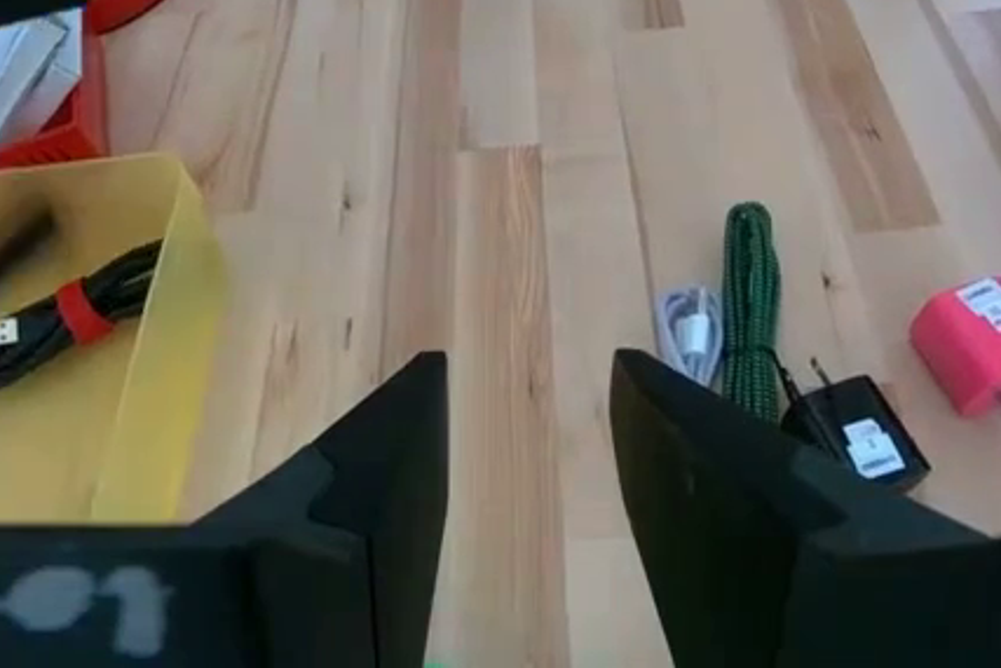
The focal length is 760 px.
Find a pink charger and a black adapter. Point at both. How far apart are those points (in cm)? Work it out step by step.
Pink charger: pixel (990, 343), depth ≈ 27.3 cm
Black adapter: pixel (859, 437), depth ≈ 26.3 cm
Difference in the image plane ≈ 6.2 cm
Depth difference = 27.3 − 26.3 = 1.0 cm
Distance = √(difference in the image plane² + depth difference²) = √(6.2² + 1.0²) = 6.3 cm
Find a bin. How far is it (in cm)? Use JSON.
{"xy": [169, 387], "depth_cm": 31.6}
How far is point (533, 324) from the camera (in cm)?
34.4
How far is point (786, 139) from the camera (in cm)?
38.2
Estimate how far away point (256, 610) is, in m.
0.037
